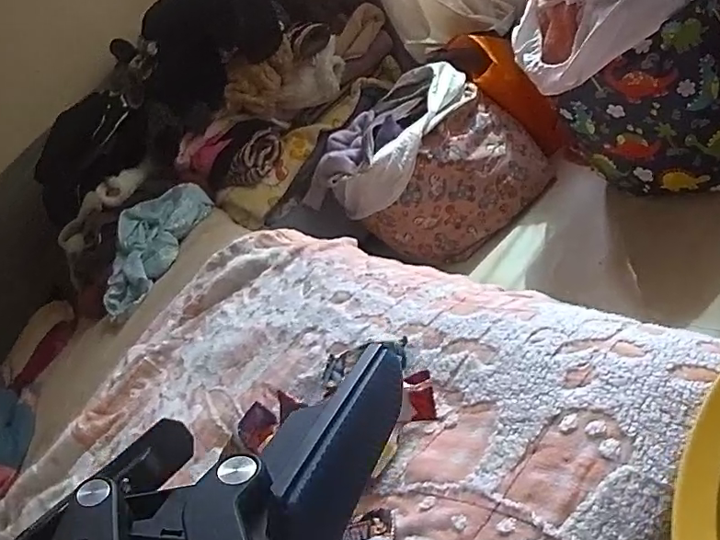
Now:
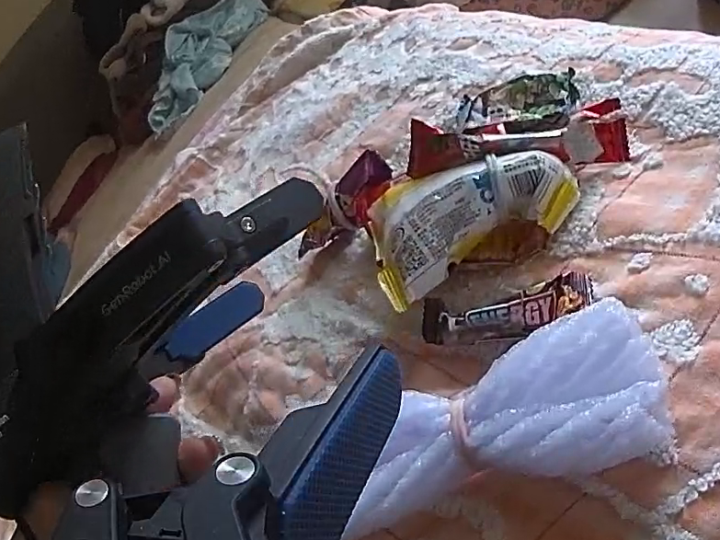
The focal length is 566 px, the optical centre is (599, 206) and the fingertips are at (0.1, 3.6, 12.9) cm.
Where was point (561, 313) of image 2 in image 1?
[368, 538]
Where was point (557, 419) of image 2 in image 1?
out of view
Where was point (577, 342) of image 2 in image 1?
out of view
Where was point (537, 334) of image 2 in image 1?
out of view
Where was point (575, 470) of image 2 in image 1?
out of view
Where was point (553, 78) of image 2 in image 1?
[392, 345]
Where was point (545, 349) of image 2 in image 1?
out of view
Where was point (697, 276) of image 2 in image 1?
[459, 516]
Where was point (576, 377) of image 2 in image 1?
out of view
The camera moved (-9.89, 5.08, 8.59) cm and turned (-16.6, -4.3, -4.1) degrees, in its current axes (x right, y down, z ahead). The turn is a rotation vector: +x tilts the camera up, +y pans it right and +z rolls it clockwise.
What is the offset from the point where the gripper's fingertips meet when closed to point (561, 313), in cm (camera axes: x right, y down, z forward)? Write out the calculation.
In image 1: (368, 538)
Lens distortion: too large to triangulate
Estimated depth ≈ 21.5 cm
Right of the camera = (x - centre x) · depth / focal length = (561 - 599) · 21.5 / 566 = -1.4 cm
Down from the camera = (y - centre y) · depth / focal length = (313 - 206) · 21.5 / 566 = 4.1 cm
From the fingertips = (right, down, depth) - fingertips = (-1.4, 4.1, 21.5) - (0.1, 3.6, 12.9) = (-1.5, 0.5, 8.6) cm
Between the fingers? no
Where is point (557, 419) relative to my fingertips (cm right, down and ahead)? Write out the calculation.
In image 1: out of view, so can't triangulate
Estimated depth ≈ 15.9 cm
Right of the camera ≈ -1.2 cm
Down from the camera ≈ 6.3 cm
From the fingertips = (right, down, depth) - fingertips = (-1.2, 6.3, 15.9) - (0.1, 3.6, 12.9) = (-1.3, 2.7, 3.0) cm
Between the fingers? no
